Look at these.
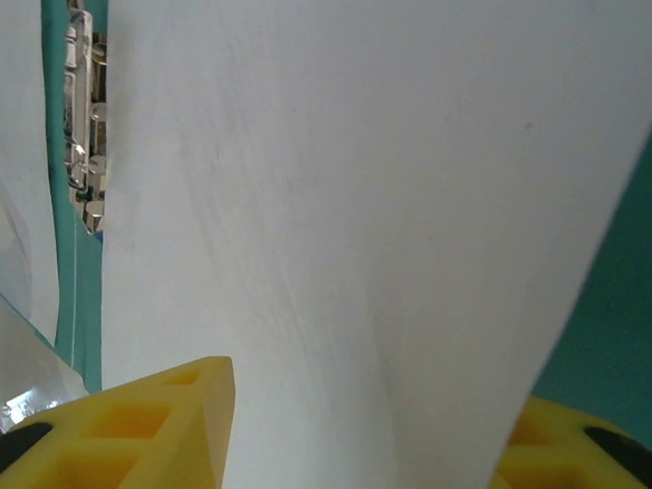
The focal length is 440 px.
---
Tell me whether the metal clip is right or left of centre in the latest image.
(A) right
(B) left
B

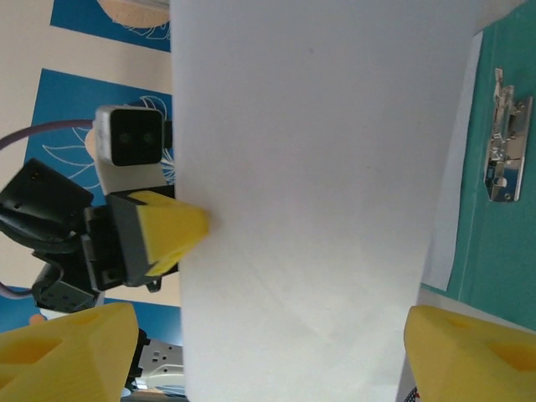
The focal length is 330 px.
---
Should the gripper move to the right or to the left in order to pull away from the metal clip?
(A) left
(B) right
A

